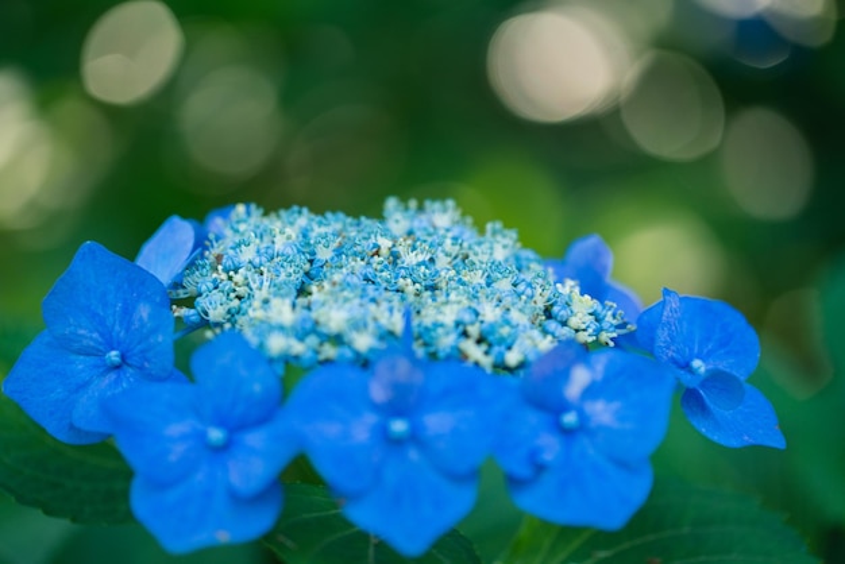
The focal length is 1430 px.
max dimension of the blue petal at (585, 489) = 1.0 inches
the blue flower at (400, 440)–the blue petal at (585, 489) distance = 1.4 inches
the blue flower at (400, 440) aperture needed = 1.4 inches
